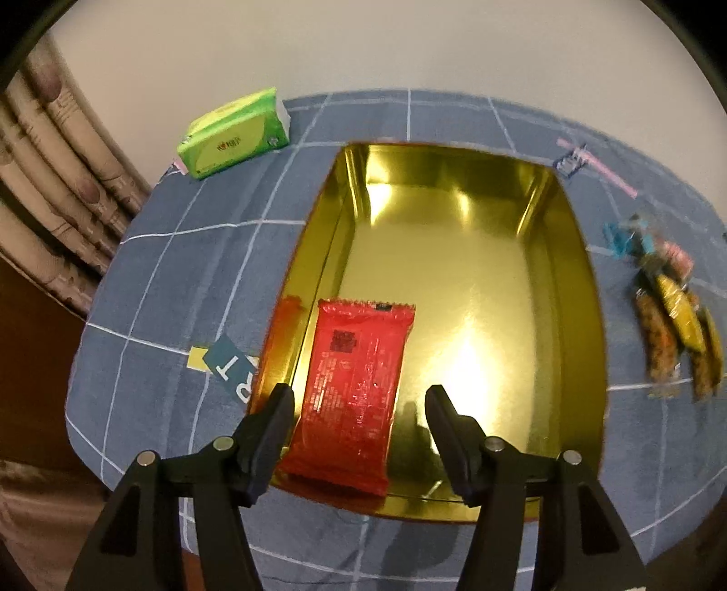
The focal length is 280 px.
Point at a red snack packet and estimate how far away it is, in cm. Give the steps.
Location: (355, 387)
Opposite edges: (306, 379), (395, 401)
Span in the image = sqrt((395 - 306)**2 + (401 - 379)**2) = 92 px
Real span ~ 5.2 cm
Depth = focal length * real span / span in the image = 280 * 5.2 / 92 = 15.8 cm
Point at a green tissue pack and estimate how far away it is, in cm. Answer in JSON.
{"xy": [234, 134], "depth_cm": 25.1}
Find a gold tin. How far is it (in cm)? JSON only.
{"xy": [577, 318], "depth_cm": 13.6}
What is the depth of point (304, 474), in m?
0.135
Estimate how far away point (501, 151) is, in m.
0.242
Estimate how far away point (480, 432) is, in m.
0.079
